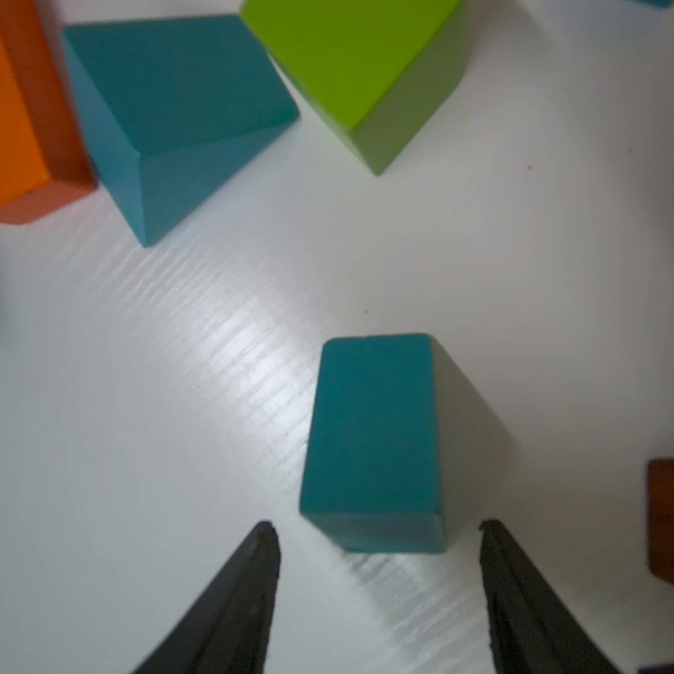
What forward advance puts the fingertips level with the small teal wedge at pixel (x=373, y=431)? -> 0.005 m
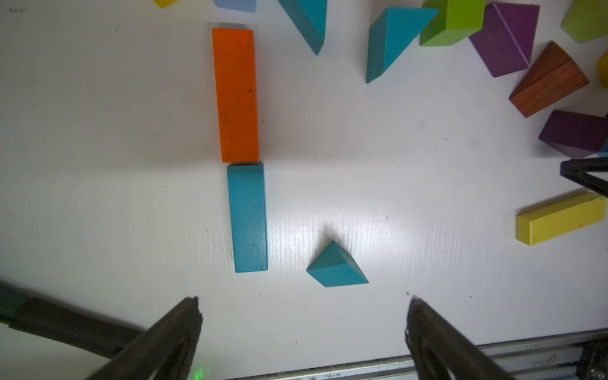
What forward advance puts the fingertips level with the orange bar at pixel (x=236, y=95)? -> 0.110 m
